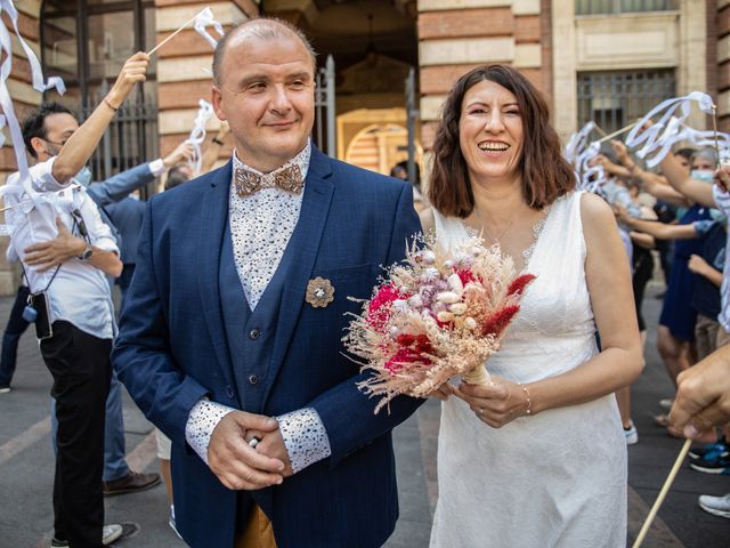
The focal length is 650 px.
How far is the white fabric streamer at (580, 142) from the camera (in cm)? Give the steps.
Opposite edges: (594, 122), (566, 159)
True span ≈ 41.3 cm
Span in the image = √((594 - 566)² + (159 - 122)²) = 46 px
Distance = focal length · true span / span in the image = 650 · 41.3 / 46 = 583.6 cm
